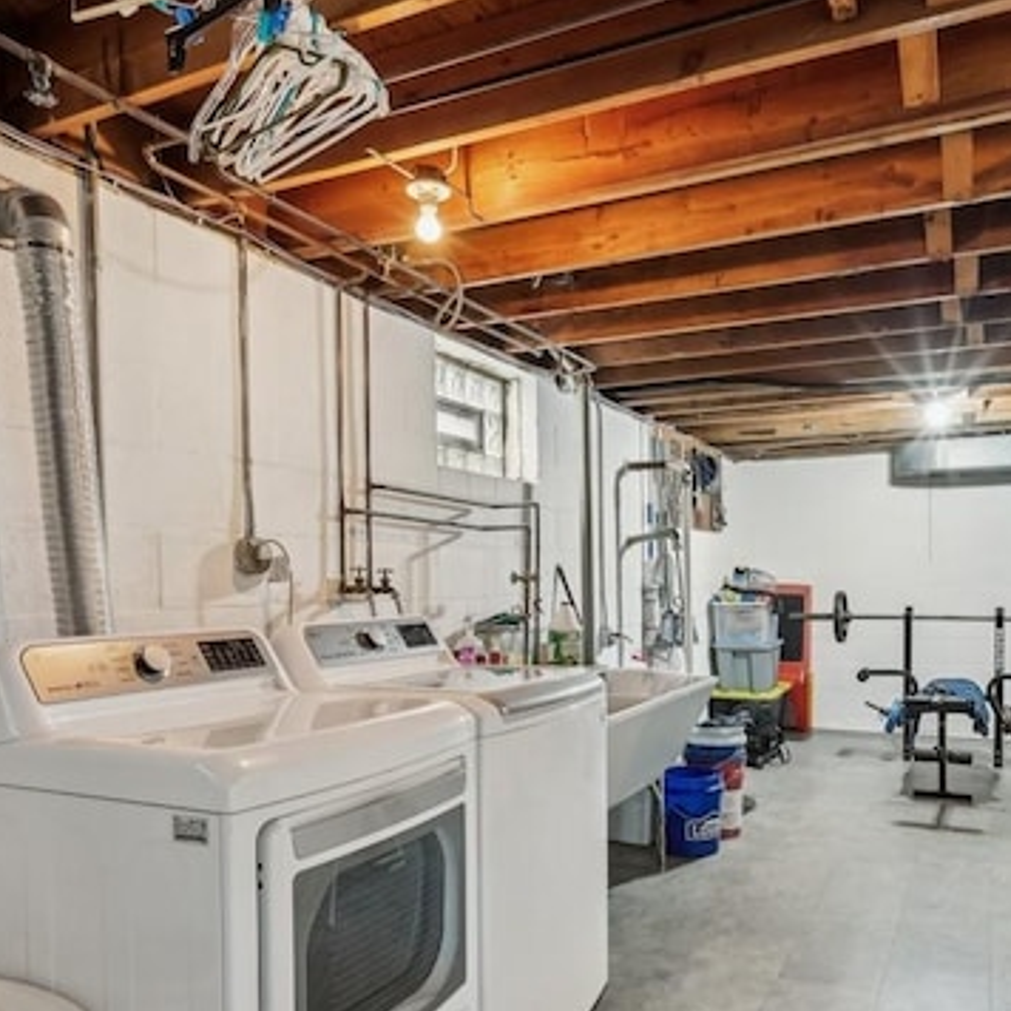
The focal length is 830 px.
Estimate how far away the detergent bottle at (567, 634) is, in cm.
377.1
